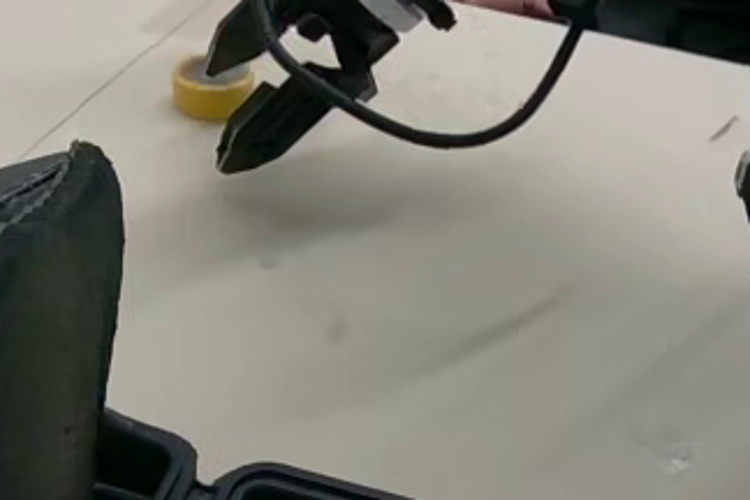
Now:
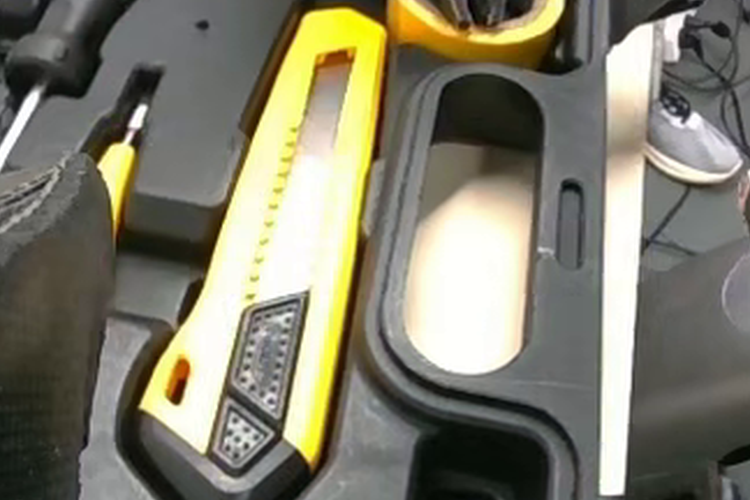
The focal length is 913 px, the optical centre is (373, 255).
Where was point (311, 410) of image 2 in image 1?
out of view
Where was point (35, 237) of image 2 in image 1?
on the gripper
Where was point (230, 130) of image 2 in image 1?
out of view
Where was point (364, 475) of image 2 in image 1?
out of view
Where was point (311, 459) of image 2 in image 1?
out of view
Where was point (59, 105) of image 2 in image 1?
out of view
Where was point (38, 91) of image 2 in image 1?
out of view
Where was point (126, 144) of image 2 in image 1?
out of view
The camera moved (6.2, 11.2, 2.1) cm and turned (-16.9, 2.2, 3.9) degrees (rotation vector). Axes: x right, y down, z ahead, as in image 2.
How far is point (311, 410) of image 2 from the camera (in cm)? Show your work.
Match in image 1: out of view, so can't triangulate
Estimated depth ≈ 17.2 cm
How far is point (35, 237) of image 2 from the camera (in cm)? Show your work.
Match in image 1: it moves with the camera, so can't triangulate
Estimated depth ≈ 7.4 cm
